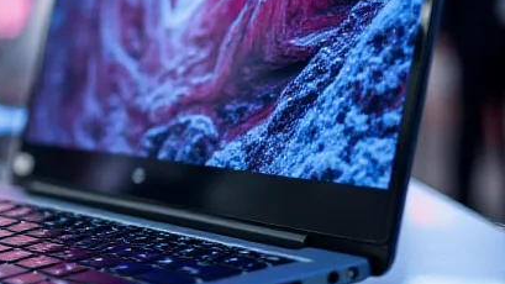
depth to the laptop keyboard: 66 cm.
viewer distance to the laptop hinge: 73 cm.
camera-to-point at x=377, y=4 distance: 66 cm.
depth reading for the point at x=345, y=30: 68 cm.
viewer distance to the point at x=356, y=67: 66 cm.
